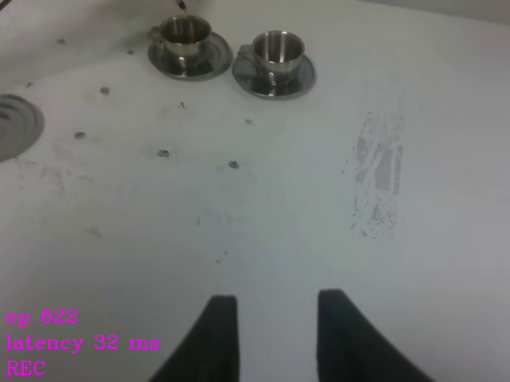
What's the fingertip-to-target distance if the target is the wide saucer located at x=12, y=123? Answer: 43.1cm
